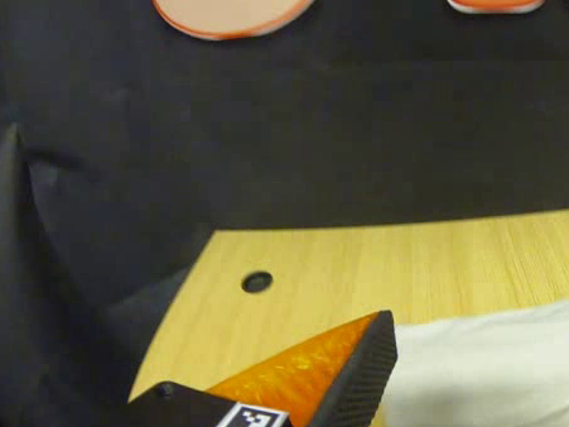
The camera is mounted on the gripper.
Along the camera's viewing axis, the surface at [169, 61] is 62 centimetres out.
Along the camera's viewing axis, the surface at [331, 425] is 10 centimetres out.
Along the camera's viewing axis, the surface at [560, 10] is 36 centimetres out.
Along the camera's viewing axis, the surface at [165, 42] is 60 centimetres out.
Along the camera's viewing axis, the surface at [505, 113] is 50 centimetres out.
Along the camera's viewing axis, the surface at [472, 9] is 40 centimetres out.
